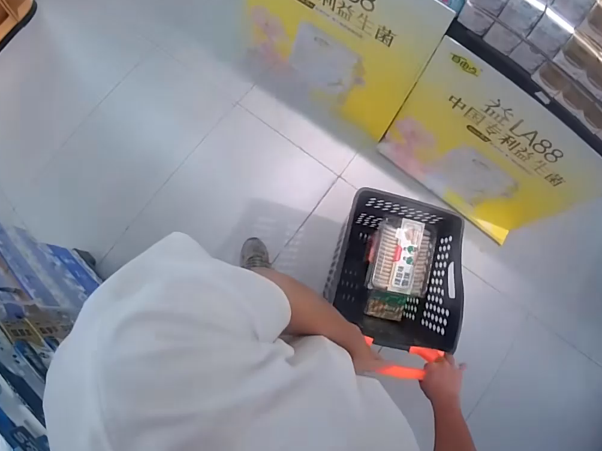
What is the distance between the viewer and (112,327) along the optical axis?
0.170m

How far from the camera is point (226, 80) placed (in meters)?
1.693

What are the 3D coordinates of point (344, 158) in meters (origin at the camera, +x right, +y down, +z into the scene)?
(0.196, -0.300, 1.650)

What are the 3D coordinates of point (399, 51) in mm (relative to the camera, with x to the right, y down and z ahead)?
(331, -561, 1091)

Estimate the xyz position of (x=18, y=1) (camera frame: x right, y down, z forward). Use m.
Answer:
(-1.765, -1.257, 1.458)

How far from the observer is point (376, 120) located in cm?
153.9

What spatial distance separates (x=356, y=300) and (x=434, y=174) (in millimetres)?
680

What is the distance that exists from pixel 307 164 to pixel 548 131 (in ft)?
3.381

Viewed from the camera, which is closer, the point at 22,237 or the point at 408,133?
the point at 22,237

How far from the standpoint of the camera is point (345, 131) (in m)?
1.636

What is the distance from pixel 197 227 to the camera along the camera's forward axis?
1580mm

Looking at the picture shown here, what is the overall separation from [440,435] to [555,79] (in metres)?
0.914

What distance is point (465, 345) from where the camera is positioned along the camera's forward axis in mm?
1817

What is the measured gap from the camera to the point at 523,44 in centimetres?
76.5

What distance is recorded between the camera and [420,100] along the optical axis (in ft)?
4.095

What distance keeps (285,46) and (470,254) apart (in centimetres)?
130.5

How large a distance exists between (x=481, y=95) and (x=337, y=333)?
0.899m

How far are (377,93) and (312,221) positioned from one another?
59.6 centimetres

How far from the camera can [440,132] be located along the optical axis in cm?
135.0
